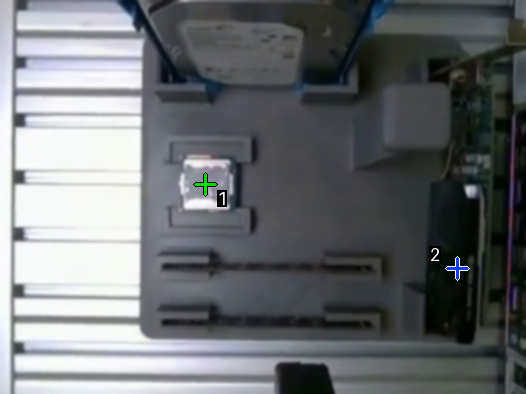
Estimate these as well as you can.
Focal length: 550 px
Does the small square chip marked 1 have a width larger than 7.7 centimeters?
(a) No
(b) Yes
(a)
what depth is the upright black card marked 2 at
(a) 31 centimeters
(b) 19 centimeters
(a)
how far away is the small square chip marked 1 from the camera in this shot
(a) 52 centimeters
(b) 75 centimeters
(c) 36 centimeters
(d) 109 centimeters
(c)
